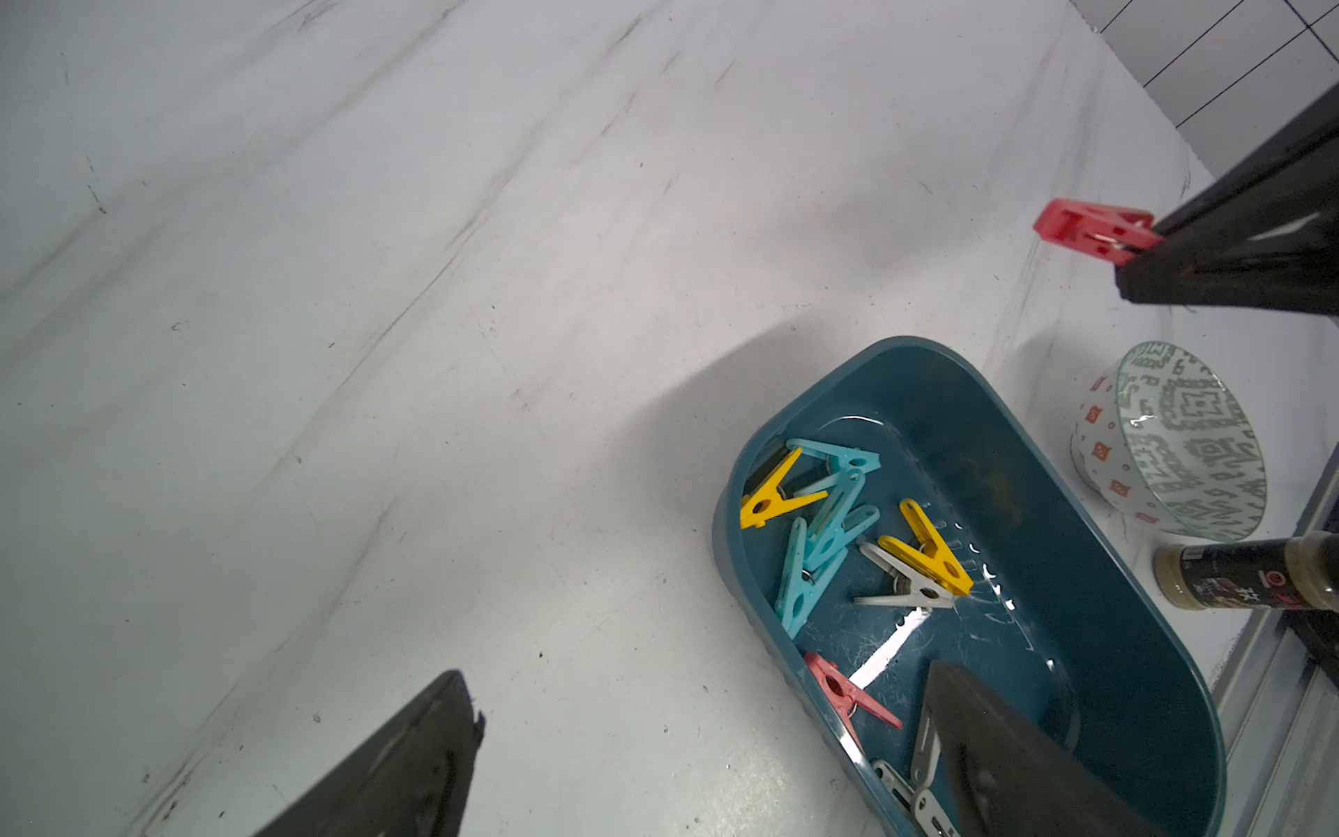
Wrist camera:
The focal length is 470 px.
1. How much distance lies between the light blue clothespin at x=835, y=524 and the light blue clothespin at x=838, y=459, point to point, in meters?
roughly 0.036 meters
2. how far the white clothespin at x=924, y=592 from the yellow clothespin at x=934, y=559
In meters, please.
roughly 0.018 meters
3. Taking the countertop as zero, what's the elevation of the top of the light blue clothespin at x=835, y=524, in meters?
roughly 0.020 meters
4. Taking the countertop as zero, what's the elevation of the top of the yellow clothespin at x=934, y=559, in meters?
roughly 0.016 meters
